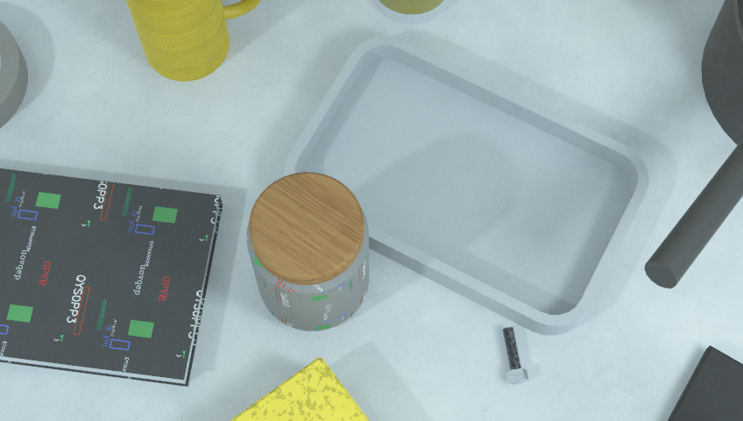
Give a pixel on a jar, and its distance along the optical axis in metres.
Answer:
(309, 251), 0.735 metres

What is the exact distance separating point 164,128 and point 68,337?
0.174 metres

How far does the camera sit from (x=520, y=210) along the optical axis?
86.1 cm

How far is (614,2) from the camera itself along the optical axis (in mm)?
929

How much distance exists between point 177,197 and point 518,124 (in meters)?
0.255

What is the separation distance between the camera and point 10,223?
2.752 feet

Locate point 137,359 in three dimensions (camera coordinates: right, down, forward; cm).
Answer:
(-15.6, 9.9, 80.2)

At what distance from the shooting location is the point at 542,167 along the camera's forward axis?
873 mm

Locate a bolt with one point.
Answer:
[513, 359]

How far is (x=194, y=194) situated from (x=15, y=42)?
18.3 centimetres

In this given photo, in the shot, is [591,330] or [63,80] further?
[63,80]

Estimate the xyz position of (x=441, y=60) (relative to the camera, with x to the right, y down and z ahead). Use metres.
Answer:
(0.051, -0.111, 0.883)

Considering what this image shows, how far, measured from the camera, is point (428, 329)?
0.831 metres

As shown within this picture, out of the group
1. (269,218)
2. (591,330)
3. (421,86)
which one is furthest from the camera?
(421,86)

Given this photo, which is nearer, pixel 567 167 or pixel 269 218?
pixel 269 218

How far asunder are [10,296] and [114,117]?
0.156m

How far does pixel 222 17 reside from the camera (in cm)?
87.5

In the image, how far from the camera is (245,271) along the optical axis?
84.6cm

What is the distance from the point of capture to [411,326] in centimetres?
83.1
